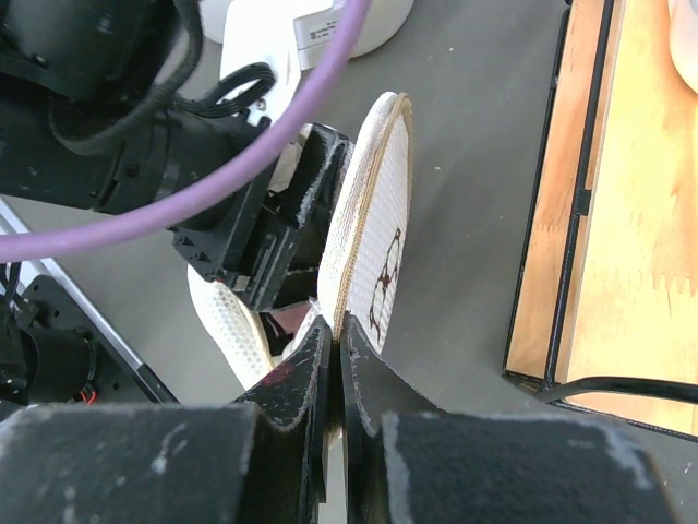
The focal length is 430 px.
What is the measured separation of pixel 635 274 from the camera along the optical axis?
140mm

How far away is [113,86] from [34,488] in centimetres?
13.6

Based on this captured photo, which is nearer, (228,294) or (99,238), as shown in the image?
(99,238)

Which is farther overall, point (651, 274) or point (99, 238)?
point (651, 274)

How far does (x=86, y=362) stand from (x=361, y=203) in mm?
345

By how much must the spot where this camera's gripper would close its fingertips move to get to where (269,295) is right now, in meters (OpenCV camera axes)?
(-0.036, -0.005, 0.068)

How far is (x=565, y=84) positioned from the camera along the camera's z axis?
31.5 centimetres

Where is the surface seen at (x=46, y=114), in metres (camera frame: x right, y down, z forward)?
(-0.100, -0.050, 0.139)

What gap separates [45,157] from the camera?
5.77 inches

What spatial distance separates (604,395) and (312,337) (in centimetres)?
10.2

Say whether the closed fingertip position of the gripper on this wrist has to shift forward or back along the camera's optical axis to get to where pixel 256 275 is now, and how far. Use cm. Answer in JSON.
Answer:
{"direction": "forward", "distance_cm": 6.8}

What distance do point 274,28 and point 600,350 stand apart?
18.5cm

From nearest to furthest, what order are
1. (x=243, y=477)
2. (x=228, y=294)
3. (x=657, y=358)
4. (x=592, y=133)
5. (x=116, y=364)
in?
(x=243, y=477)
(x=657, y=358)
(x=592, y=133)
(x=228, y=294)
(x=116, y=364)

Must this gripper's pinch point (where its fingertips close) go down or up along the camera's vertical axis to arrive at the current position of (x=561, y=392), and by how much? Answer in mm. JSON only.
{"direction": "down", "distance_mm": 22}

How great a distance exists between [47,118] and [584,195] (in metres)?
0.19

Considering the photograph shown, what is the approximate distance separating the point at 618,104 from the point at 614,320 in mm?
78

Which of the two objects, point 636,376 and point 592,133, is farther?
point 592,133

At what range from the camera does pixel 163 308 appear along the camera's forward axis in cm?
38.3

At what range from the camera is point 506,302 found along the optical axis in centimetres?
30.7

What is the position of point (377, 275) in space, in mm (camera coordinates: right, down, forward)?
(10, 4, 155)

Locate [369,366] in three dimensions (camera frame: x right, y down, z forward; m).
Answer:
(0.005, 0.023, 0.098)

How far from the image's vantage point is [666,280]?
0.14 meters

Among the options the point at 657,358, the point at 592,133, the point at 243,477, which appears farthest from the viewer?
the point at 592,133

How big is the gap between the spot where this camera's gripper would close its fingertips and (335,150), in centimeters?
9.7

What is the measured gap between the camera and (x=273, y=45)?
0.19 m

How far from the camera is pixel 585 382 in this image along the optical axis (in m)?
0.14

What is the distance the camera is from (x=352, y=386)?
86 millimetres
